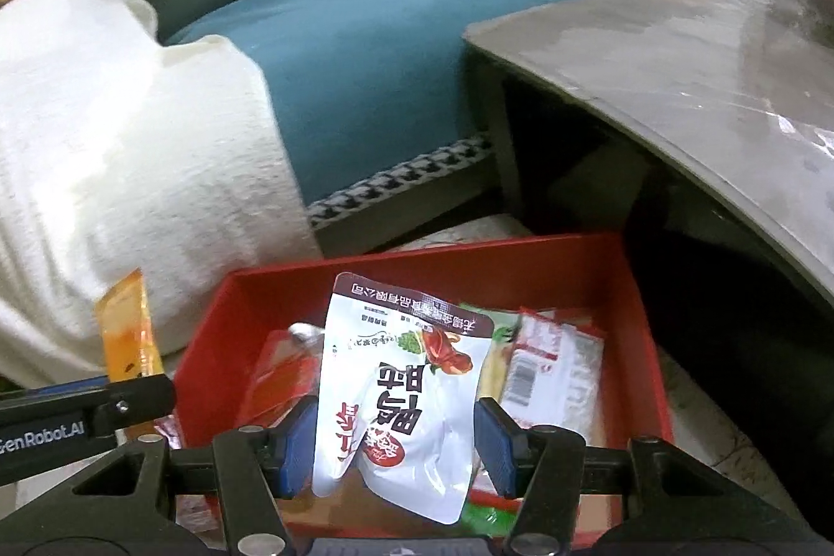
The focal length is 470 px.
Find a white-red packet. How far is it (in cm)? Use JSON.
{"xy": [403, 356], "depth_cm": 14.0}
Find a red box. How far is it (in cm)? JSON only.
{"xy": [569, 272], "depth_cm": 28.5}
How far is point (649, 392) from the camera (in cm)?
19.2
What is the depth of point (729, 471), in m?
0.200
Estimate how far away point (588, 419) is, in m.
0.241
